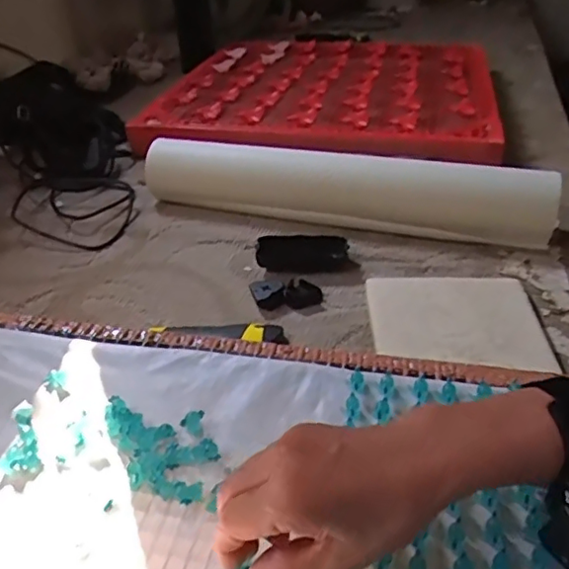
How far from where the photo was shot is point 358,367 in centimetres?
48.7

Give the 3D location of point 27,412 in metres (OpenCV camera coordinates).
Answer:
(-0.196, 0.097, 0.450)

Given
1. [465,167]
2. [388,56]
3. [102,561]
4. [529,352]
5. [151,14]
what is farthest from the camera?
[151,14]

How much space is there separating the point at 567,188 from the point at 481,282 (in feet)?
0.97

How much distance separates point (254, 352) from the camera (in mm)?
507

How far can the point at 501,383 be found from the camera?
46.0 cm

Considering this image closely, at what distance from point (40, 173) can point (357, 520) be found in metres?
0.78

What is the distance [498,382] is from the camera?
1.509ft

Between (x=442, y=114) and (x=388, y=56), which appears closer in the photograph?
(x=442, y=114)

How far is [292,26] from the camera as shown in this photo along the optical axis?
160.5 cm

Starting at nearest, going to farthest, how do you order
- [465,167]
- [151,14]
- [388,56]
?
[465,167]
[388,56]
[151,14]

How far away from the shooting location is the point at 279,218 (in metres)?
0.80

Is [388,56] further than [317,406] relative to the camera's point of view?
Yes

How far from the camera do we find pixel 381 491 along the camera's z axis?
0.30m

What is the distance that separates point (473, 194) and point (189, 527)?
1.757 feet

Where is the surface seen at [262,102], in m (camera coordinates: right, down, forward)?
(-0.037, -0.305, 0.990)

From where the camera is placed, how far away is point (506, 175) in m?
0.72

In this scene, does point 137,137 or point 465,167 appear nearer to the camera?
point 465,167

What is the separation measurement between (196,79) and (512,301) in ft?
2.50

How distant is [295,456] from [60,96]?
1.02m

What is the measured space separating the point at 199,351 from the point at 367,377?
145 mm

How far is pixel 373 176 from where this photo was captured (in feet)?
2.44

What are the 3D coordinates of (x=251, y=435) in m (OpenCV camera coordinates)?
(-0.025, 0.112, 0.440)
